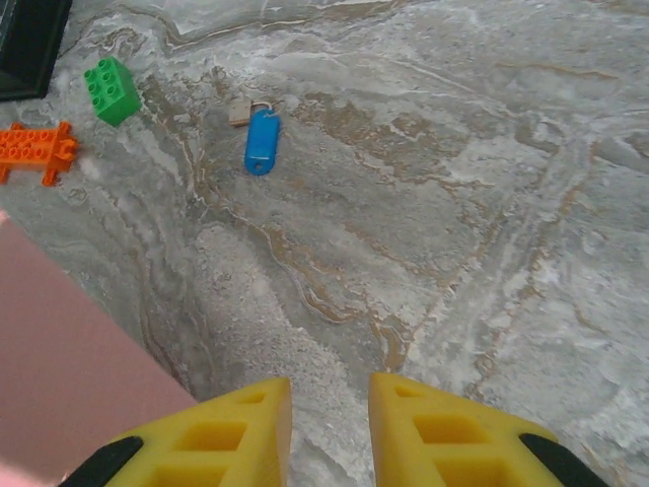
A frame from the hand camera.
The left-right offset of the green brick with respect to the end effector is eighteen centimetres left.
The left-right offset of the blue tag with respect to the end effector is four centimetres left.
As shown by the wrist cam, the gripper reaches the blue tag in aim by moving up.
